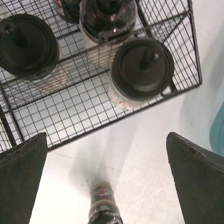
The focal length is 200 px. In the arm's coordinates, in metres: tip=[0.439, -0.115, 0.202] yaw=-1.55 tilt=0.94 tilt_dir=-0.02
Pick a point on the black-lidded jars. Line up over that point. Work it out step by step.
Black-lidded jars: at (142, 68)
Where the gripper would land: (101, 132)
Gap right in the image ≈ 0.036 m
Gap up in the image ≈ 0.064 m
Image right, in the arm's axes = (cos(yaw), sin(yaw)) = (cos(-1.55), sin(-1.55)) = (0.021, -1.000)
Image up, in the arm's axes = (-sin(yaw), cos(yaw)) = (1.000, 0.021)
Move = gap right × image right + gap up × image up = 0.036 × (0.021, -1.000) + 0.064 × (1.000, 0.021) = (0.065, -0.035) m
Target = tip + move = (0.439, -0.115) + (0.065, -0.035) = (0.504, -0.150) m
Length of the move = √(0.065² + (-0.035)²) = 0.074 m
Lined up before the move (within 0.02 m)? 0.074 ≥ 0.02, so no
